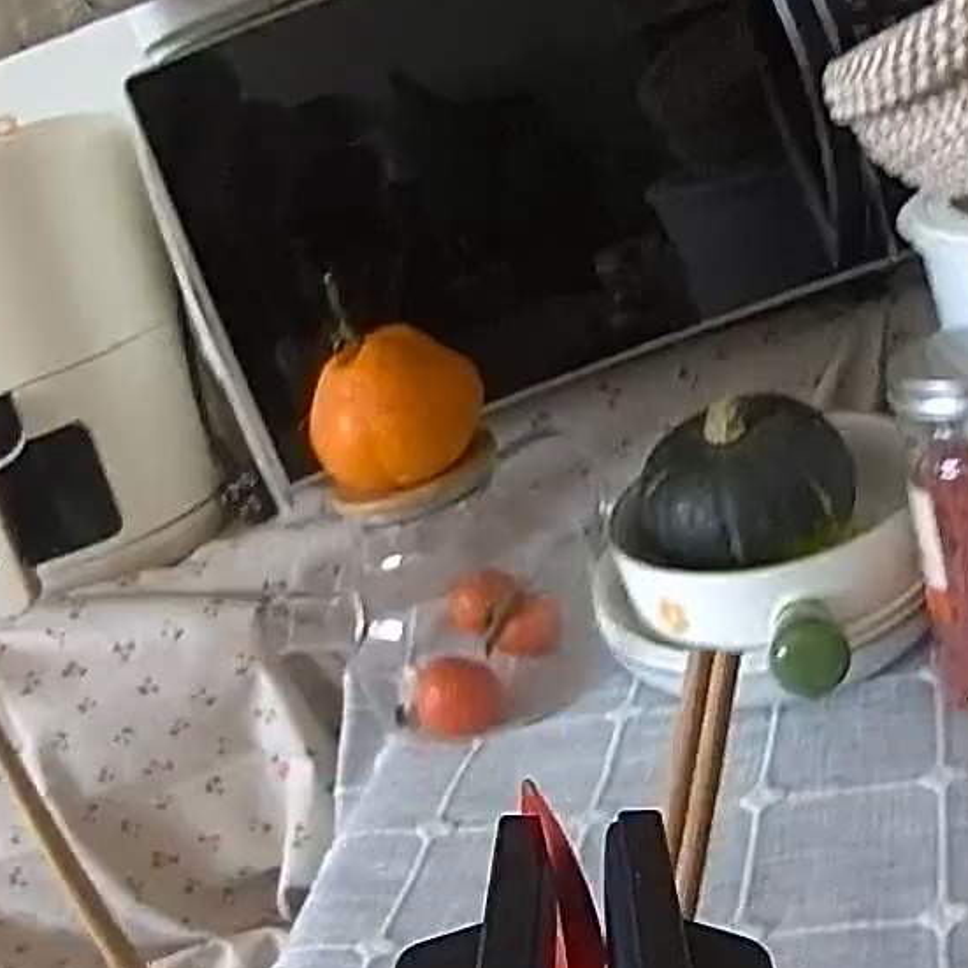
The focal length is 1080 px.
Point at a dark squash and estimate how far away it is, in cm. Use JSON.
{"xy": [751, 480], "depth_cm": 44.9}
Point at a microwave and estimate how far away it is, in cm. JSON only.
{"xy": [536, 130], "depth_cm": 52.8}
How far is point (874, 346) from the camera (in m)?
0.636
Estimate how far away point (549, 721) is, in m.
0.507
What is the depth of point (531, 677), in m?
0.543
